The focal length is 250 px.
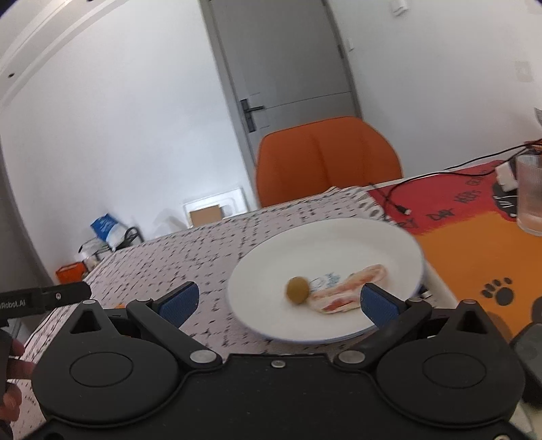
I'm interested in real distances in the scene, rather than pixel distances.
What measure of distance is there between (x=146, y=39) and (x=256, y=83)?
37.58 inches

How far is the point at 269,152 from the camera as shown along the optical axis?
76.3cm

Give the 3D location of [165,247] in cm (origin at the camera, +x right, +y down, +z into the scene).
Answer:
(-24.9, 5.3, 51.7)

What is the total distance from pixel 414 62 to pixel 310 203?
0.838 meters

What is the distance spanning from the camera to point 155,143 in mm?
1623

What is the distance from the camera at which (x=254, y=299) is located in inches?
10.16

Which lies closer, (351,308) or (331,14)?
(351,308)

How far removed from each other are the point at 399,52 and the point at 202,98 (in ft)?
4.163

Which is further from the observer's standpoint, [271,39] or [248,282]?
[271,39]

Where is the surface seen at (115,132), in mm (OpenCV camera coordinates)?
(-1254, -707, 1561)

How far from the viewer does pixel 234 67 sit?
1.449 meters

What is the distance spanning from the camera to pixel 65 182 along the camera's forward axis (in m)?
1.646

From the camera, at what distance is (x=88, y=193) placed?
1.714 meters

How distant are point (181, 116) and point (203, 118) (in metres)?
0.161

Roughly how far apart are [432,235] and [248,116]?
1.529 m

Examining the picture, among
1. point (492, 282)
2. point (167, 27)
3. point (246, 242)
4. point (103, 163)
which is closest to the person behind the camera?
point (492, 282)

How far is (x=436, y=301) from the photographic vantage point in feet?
0.646

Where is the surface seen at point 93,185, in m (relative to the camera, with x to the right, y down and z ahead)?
(-1.555, -0.322, 1.696)

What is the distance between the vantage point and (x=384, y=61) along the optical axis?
3.282 feet

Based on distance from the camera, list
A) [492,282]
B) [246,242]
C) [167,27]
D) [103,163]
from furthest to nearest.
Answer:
[103,163]
[167,27]
[246,242]
[492,282]

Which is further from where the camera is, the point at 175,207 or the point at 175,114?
the point at 175,207

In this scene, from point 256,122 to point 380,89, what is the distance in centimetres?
82.9

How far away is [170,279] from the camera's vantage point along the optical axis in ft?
1.216
